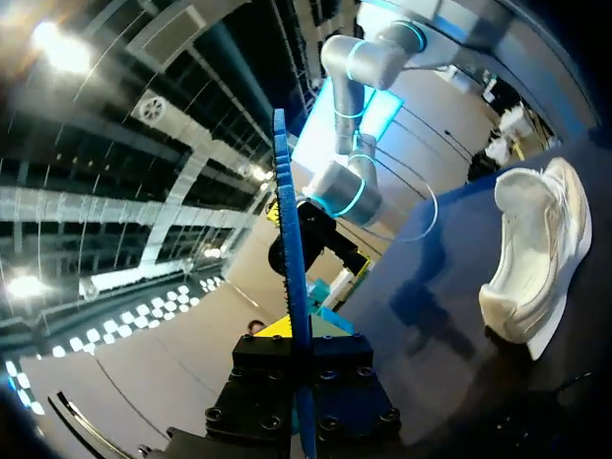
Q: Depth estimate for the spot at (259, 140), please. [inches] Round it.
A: 236 inches from the camera.
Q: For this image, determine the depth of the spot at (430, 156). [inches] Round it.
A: That's 76 inches.
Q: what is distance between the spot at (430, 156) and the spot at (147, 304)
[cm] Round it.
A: approx 656 centimetres
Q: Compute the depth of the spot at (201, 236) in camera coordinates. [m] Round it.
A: I'd say 6.13 metres.
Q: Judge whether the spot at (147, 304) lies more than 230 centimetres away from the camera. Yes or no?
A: Yes
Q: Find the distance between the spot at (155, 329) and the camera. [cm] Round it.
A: 150 centimetres.
